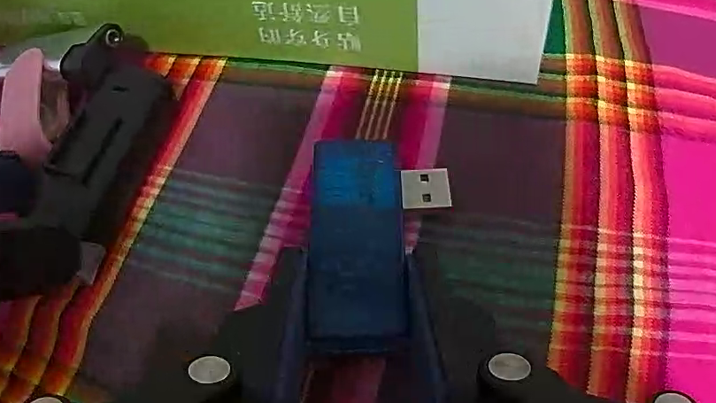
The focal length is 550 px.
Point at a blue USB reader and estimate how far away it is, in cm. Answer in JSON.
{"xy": [357, 306], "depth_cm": 11.0}
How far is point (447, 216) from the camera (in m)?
0.14
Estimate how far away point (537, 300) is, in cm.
12.1
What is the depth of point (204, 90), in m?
0.18
